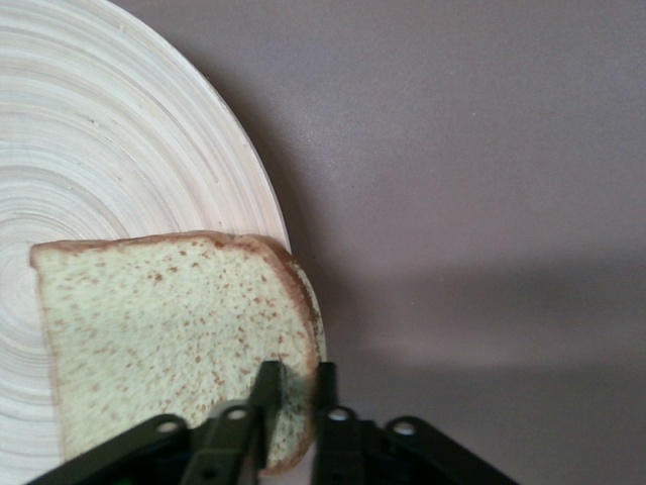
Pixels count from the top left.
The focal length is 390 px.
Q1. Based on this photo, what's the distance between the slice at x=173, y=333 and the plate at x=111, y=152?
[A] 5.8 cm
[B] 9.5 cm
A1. [B] 9.5 cm

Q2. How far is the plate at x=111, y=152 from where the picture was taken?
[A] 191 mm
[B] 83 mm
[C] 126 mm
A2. [A] 191 mm

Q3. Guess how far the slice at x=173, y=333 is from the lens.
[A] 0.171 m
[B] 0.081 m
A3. [A] 0.171 m

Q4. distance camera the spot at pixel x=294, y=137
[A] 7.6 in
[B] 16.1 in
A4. [A] 7.6 in

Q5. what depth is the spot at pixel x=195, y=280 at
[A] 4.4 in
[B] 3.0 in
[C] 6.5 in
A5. [C] 6.5 in

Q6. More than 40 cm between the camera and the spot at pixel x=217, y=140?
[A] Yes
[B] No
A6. [B] No

